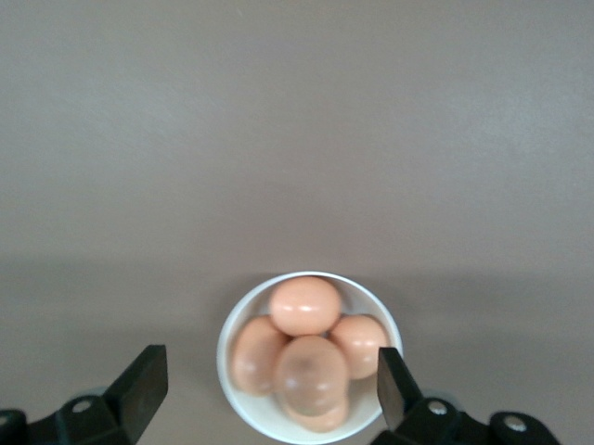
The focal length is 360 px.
Q: Which vertical direction in the frame gets the bowl at (263, 413) over to the brown egg at (303, 301)?
A: up
Q: In the photo, do the fingertips sit to the right or to the left of the bowl at (263, 413)?
A: right
Q: If the goal is alignment with the brown egg at (303, 301), is the correct sideways move for the gripper right or left?
A: right
Q: Moving forward 6 inches, would the gripper's fingertips go farther than the brown egg at (303, 301)?
A: yes
